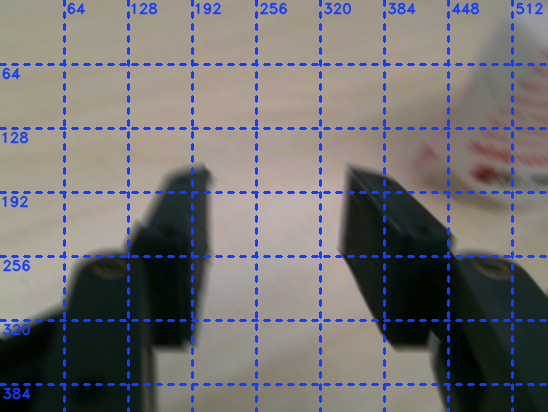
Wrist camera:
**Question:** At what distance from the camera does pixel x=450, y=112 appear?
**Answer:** 170 millimeters

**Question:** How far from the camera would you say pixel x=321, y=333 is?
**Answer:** 155 millimeters

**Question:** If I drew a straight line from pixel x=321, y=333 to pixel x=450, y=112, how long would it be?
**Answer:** 102 millimeters

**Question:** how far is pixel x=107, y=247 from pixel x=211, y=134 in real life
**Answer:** 78 millimeters

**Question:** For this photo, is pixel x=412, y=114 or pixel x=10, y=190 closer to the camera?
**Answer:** Pixel x=10, y=190

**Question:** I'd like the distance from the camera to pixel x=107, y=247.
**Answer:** 160 millimeters

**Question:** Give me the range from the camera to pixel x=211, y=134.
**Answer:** 206 millimeters

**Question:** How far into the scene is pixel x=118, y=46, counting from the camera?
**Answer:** 235 millimeters

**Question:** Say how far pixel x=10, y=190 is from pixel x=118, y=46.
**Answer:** 112 millimeters

